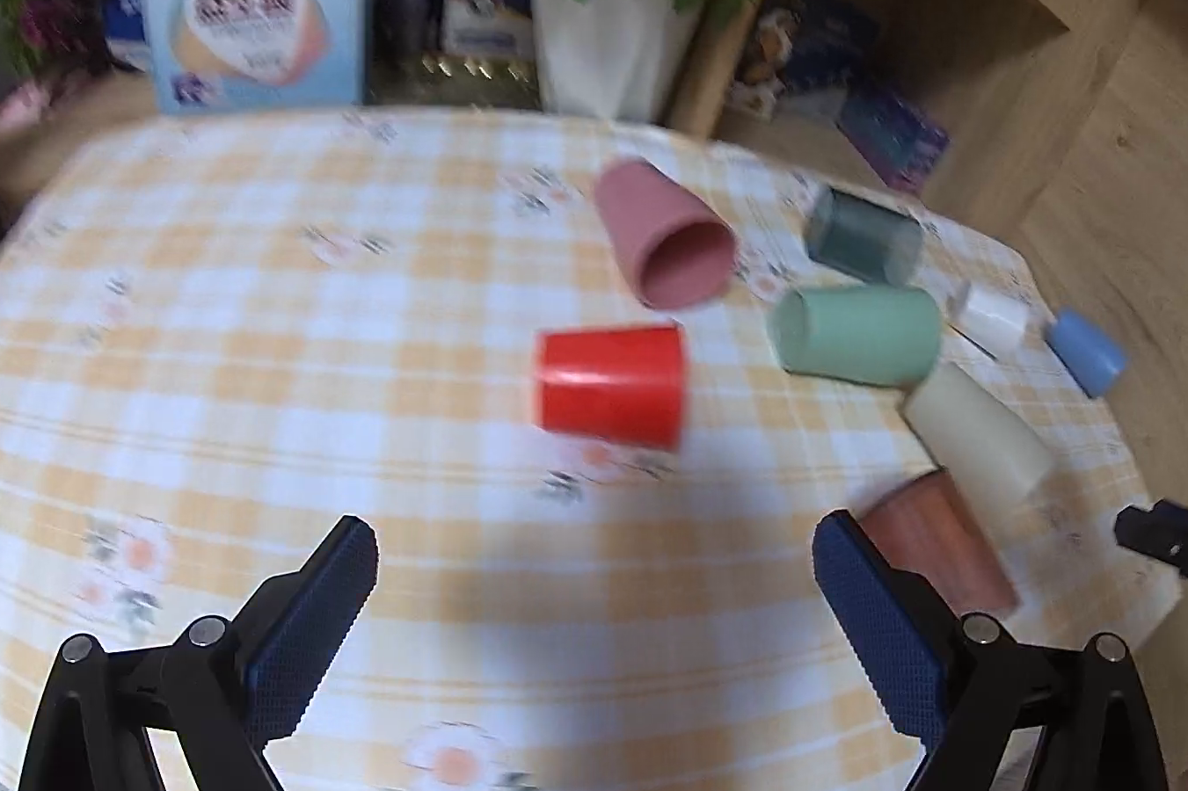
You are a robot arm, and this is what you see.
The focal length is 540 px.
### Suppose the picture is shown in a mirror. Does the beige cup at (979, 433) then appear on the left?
yes

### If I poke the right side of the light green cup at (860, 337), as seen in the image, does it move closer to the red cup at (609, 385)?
yes

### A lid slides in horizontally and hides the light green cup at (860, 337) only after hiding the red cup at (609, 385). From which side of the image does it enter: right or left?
left

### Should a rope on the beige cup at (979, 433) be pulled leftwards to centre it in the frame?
yes

